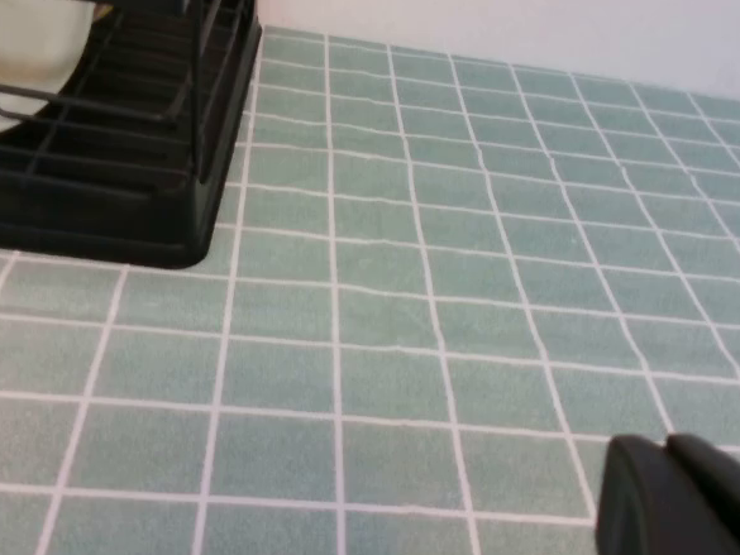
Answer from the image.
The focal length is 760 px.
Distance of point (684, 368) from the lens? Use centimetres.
35.9 cm.

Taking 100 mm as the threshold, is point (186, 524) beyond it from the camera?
Yep.

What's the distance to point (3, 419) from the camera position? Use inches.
10.6 in.

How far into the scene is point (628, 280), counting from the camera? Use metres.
0.400 m.

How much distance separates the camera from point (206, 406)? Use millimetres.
289 mm.

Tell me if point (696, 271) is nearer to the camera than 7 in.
Nope.

